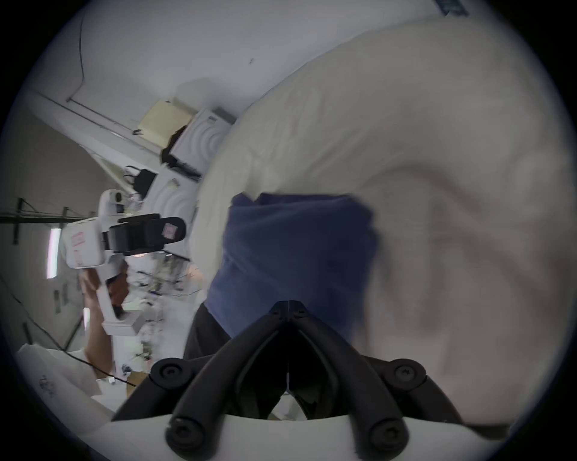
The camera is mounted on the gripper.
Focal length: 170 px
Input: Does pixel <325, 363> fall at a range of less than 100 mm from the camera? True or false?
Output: true
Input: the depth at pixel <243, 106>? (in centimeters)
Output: 128.1
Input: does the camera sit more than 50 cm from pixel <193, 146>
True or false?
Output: true
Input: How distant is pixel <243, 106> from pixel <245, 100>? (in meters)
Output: 0.084
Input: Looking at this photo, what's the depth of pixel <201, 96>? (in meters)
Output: 1.198
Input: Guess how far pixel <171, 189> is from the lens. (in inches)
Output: 42.0
